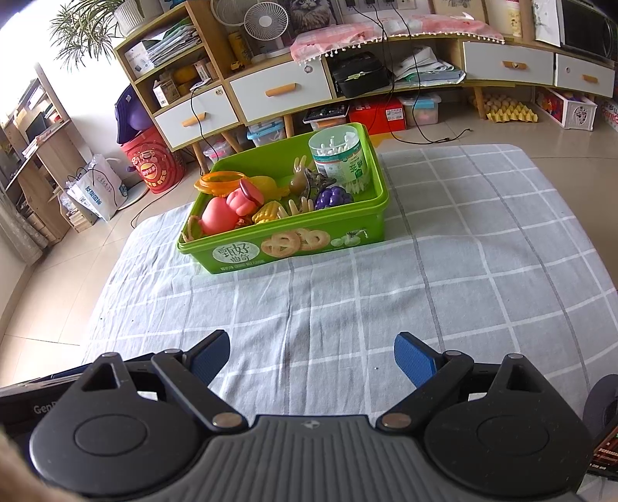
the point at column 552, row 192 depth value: 28.9 cm
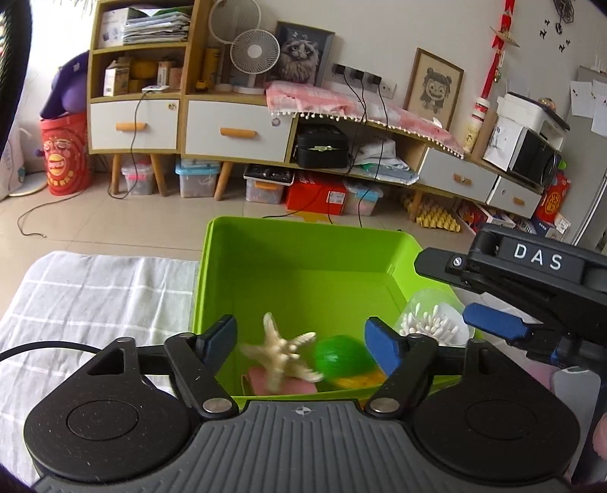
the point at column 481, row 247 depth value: 9.5 cm
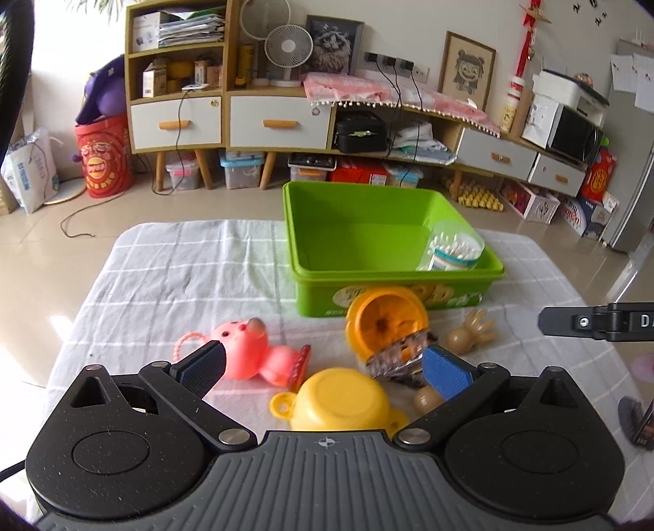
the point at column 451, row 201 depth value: 132.9 cm
